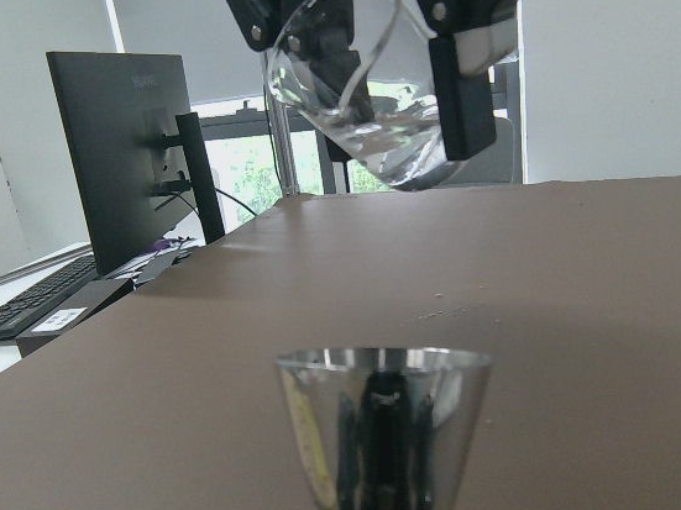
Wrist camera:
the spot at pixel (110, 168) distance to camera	88 cm
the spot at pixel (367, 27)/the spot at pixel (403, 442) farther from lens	The spot at pixel (367, 27)
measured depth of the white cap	No white cap in this image
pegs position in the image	Not in the image
